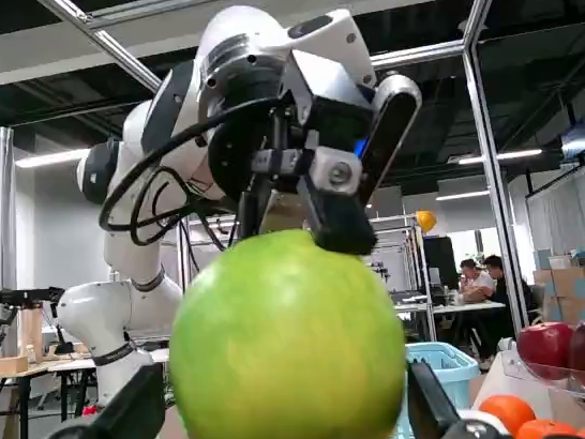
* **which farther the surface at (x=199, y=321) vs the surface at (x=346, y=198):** The surface at (x=346, y=198)
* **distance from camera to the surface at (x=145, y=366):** 14.0 cm
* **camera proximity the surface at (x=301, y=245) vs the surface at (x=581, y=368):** The surface at (x=301, y=245)
